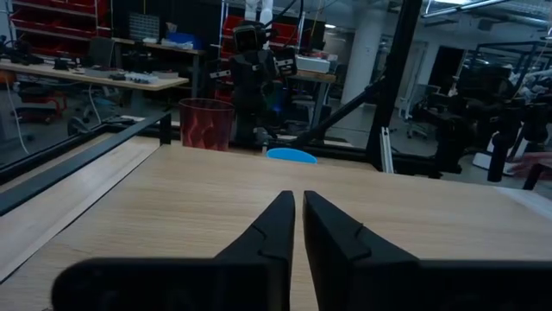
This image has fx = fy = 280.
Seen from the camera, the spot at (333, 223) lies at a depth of 7.7 centimeters.
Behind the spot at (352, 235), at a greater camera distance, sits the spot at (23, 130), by 310.6 centimeters.
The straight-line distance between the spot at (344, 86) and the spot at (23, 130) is 390.0 centimeters.
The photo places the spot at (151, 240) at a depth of 15.2 centimeters.
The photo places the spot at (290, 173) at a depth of 26.8 centimeters.
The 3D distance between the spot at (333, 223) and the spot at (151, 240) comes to 11.7 centimeters.
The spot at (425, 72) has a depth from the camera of 374.7 centimeters.
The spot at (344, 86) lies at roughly 372.5 centimeters from the camera.
